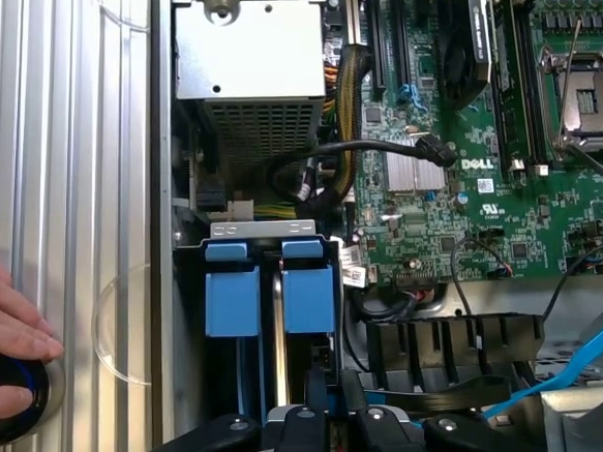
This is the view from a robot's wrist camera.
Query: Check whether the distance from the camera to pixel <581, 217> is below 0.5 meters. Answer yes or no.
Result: yes
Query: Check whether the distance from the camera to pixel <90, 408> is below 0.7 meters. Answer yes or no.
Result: yes
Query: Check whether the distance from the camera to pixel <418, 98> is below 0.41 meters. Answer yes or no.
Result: yes
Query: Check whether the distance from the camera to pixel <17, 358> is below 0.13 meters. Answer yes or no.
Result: no
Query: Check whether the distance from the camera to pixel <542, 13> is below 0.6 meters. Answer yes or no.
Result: yes
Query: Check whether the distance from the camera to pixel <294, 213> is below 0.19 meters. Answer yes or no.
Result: no
